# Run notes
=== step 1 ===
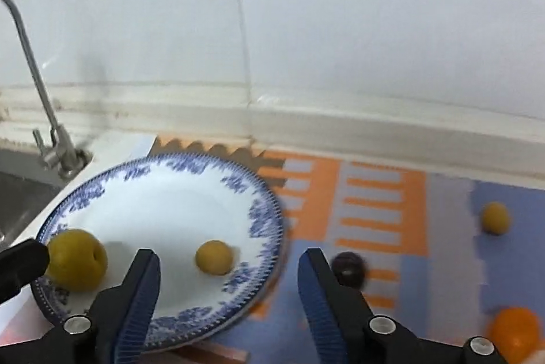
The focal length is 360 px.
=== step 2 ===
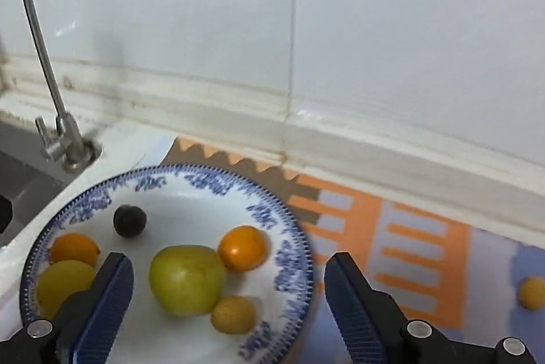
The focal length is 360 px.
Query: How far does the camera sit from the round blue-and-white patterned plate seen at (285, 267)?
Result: About 24.3 cm.
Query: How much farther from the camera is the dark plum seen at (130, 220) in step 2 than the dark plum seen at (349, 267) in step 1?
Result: 4.7 cm.
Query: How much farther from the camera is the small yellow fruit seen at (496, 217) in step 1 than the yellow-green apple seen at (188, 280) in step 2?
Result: 3.3 cm.
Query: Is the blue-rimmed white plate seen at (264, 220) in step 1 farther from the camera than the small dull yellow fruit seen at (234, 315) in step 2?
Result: Yes.
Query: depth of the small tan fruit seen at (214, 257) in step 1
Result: About 24.7 cm.
